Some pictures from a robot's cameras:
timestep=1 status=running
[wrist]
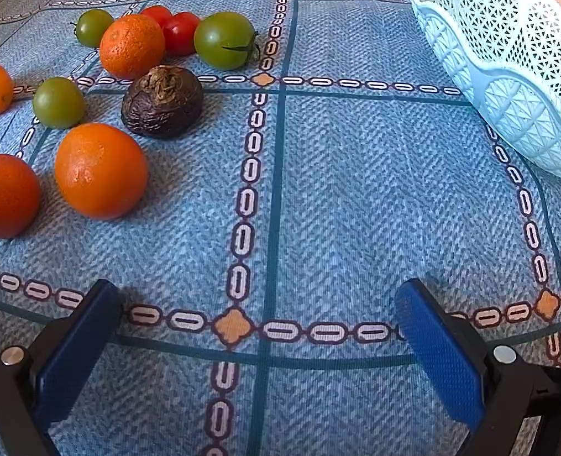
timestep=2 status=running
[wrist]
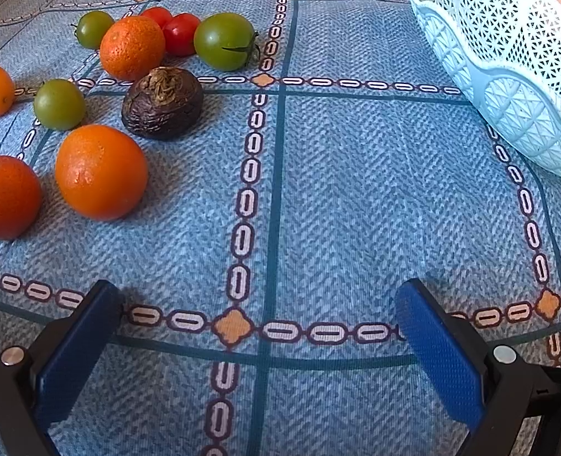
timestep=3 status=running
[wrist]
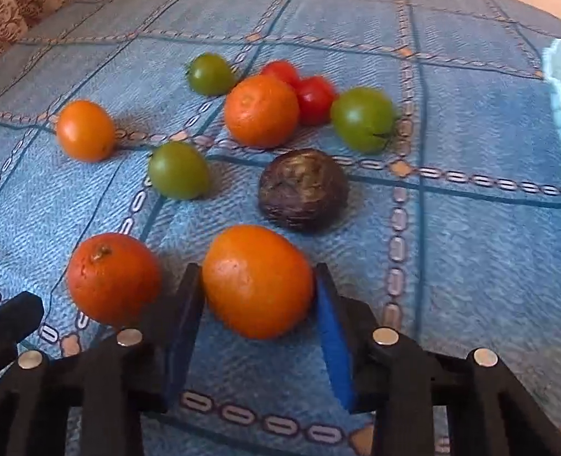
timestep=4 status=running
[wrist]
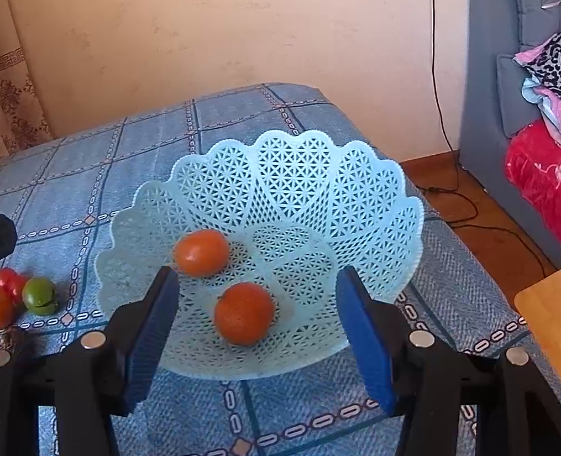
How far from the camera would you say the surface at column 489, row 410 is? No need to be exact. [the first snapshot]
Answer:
Roughly 2 inches.
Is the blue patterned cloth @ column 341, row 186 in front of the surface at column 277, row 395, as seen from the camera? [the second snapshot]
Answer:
No
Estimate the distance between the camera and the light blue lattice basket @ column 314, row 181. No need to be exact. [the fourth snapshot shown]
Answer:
About 11 inches from the camera.
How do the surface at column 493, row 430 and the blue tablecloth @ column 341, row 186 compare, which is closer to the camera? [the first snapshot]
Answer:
The nearer one is the surface at column 493, row 430.
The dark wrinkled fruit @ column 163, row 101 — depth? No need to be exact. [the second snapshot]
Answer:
Looks like 5 inches.
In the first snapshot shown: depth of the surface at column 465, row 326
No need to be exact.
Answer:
Roughly 3 inches.
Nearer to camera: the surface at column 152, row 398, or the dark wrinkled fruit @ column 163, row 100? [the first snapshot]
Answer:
The surface at column 152, row 398, I think.
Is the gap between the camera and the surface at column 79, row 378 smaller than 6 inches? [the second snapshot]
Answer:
Yes
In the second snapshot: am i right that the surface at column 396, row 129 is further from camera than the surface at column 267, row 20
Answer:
No
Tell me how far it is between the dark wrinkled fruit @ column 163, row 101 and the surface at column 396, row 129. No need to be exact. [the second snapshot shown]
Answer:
The distance is about 4 inches.
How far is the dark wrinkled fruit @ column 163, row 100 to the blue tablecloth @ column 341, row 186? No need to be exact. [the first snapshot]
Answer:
It's about 3 inches.
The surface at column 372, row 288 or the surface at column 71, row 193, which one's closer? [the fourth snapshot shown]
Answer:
The surface at column 372, row 288, I think.
